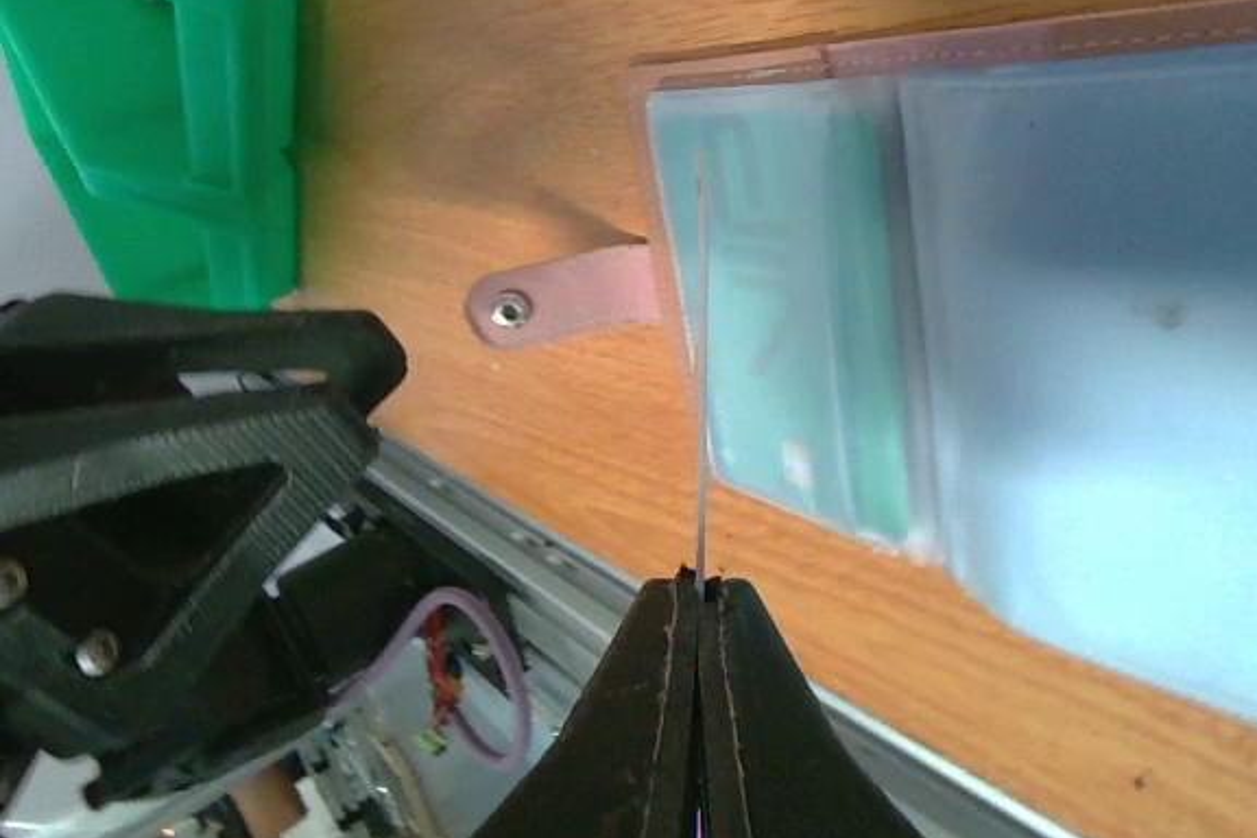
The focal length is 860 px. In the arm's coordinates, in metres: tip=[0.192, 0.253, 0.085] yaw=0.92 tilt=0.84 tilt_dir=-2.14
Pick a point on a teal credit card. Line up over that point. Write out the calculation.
Teal credit card: pixel (808, 433)
Spot straight below the gripper: (1013, 395)
Error right in the picture ≈ -0.042 m
Error up in the picture ≈ -0.034 m
Picture right, in the arm's axes = (cos(yaw), sin(yaw)) = (cos(0.92), sin(0.92)) = (0.606, 0.796)
Picture up, in the arm's axes = (-sin(yaw), cos(yaw)) = (-0.796, 0.606)
Move = error right * picture right + error up * picture up = -0.042 * (0.606, 0.796) + (-0.034) * (-0.796, 0.606) = (0.002, -0.054) m
New position = tip + move = (0.192, 0.253) + (0.002, -0.054) = (0.194, 0.199) m
Distance to move = sqrt(0.002^2 + (-0.054)^2) = 0.054 m
Lined up already (within 0.02 m)? 0.054 >= 0.02, so no
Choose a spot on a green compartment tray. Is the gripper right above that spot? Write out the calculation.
Green compartment tray: pixel (153, 66)
Spot straight below the gripper: (1013, 395)
Error right in the picture ≈ -0.387 m
Error up in the picture ≈ -0.010 m (measured in the arm's xy plane; from this camera angle, the point appears above the landing spot)
Picture right, in the arm's axes = (cos(yaw), sin(yaw)) = (cos(0.92), sin(0.92)) = (0.606, 0.796)
Picture up, in the arm's axes = (-sin(yaw), cos(yaw)) = (-0.796, 0.606)
Move = error right * picture right + error up * picture up = -0.387 * (0.606, 0.796) + (-0.010) * (-0.796, 0.606) = (-0.227, -0.314) m
New position = tip + move = (0.192, 0.253) + (-0.227, -0.314) = (-0.035, -0.061) m
Distance to move = sqrt((-0.227)^2 + (-0.314)^2) = 0.387 m
Lined up (within 0.02 m)? 0.387 >= 0.02, so no
